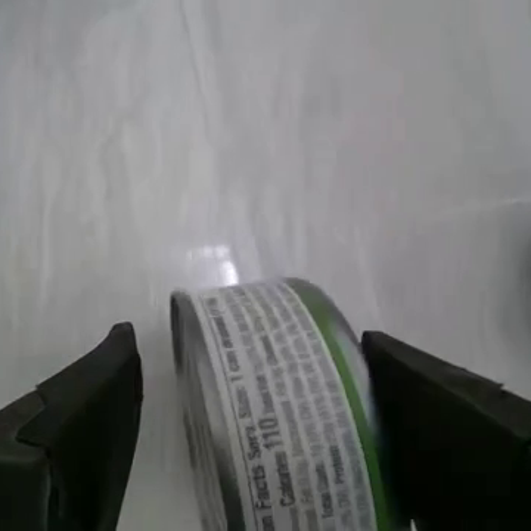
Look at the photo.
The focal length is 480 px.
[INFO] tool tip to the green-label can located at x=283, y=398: 1.1 in.
